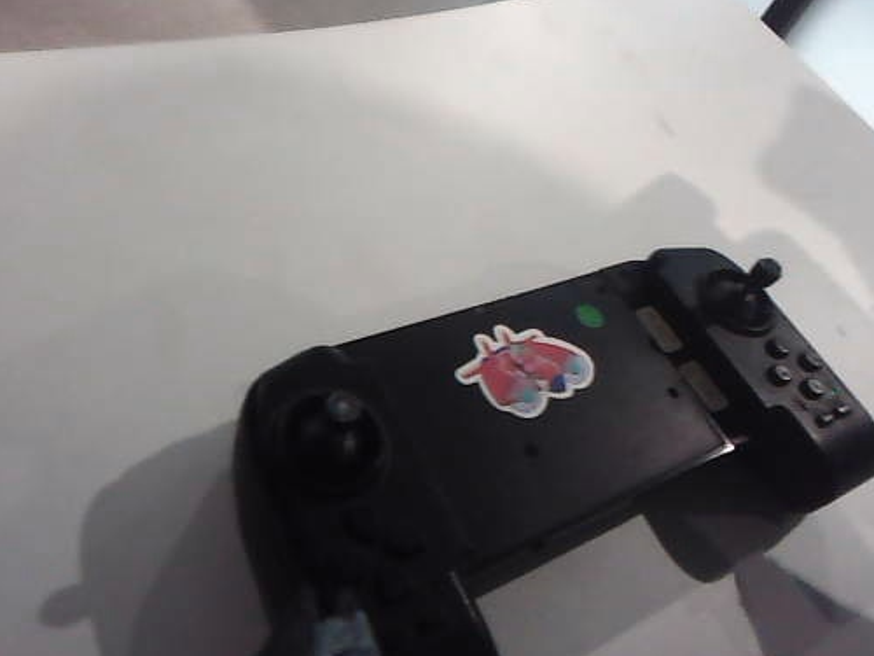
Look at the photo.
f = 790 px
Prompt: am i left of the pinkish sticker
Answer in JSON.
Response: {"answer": true}

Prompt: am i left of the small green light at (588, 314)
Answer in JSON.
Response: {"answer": true}

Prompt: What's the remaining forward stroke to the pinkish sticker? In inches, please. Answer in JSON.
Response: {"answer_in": 6.2}

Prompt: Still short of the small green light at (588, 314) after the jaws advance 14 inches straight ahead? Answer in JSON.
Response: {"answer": false}

